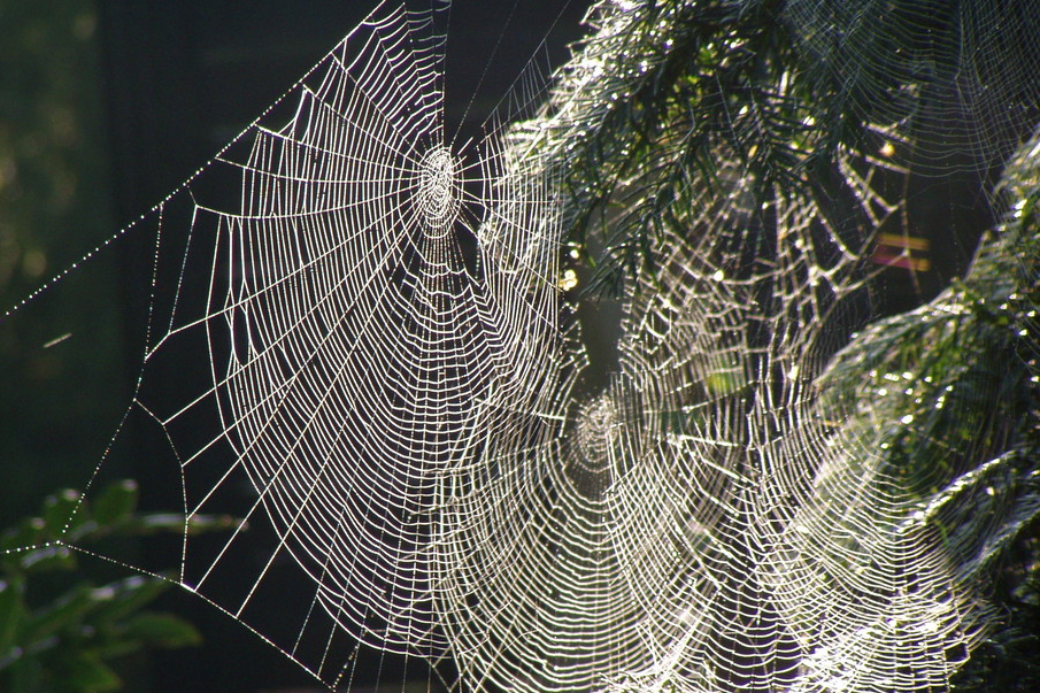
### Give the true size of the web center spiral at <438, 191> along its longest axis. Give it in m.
0.042 m.

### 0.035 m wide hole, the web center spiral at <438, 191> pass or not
Yes.

